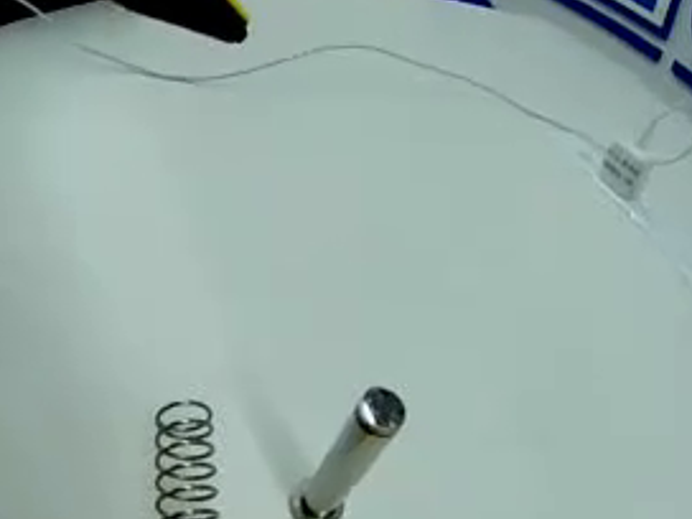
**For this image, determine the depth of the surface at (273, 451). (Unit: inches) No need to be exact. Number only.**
6

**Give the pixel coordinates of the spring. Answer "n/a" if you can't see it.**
(189, 494)

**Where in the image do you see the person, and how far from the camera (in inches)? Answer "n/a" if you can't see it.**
n/a

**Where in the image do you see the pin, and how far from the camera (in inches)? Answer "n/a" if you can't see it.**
(347, 456), 5 in

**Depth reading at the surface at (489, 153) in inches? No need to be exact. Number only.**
15

